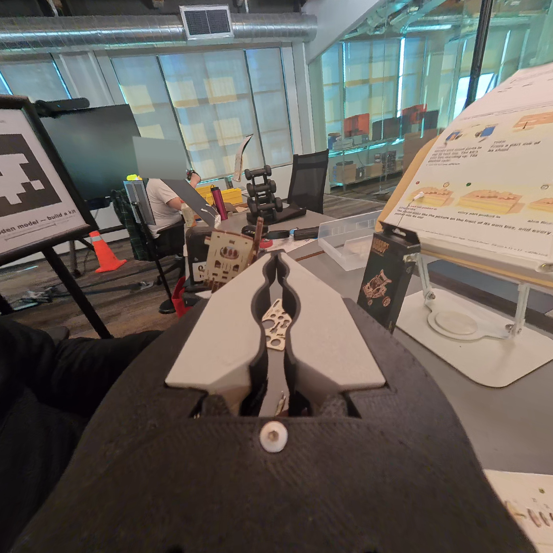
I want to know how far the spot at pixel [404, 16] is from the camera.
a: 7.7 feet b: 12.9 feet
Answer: b
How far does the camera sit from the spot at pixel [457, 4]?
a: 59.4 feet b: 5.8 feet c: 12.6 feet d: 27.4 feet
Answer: c
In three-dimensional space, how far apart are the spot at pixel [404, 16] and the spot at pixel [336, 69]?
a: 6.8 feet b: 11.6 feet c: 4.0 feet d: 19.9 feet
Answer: c
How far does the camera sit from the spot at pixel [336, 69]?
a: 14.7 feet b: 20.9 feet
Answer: a
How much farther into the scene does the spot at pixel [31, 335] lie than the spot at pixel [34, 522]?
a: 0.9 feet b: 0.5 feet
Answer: a
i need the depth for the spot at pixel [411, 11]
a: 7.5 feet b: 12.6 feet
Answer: b
